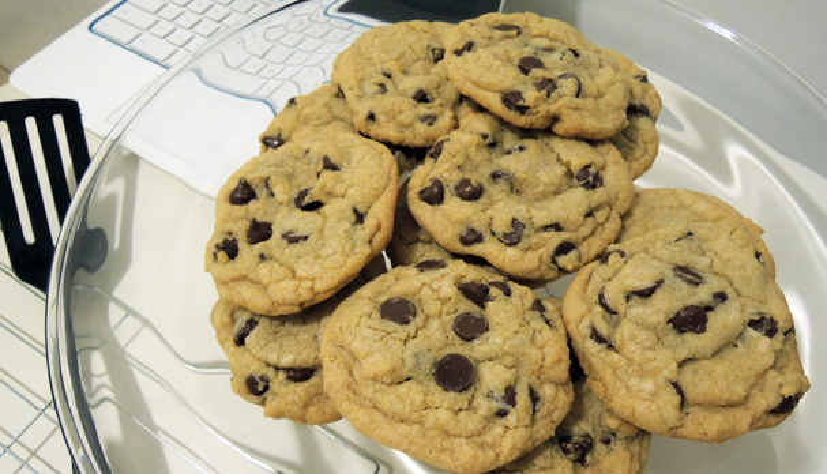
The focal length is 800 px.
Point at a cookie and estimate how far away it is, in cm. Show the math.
Pixel: (685, 334)
Endpoints: (582, 271), (797, 402)
Span in the image = √((797 − 582)² + (402 − 271)²) = 252 px
Actual span ≈ 8.5 cm
Distance = focal length × actual span / span in the image = 800 × 8.5 / 252 = 27.0 cm
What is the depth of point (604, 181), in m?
0.305
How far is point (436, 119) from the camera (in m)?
0.318
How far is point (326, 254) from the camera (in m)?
0.281
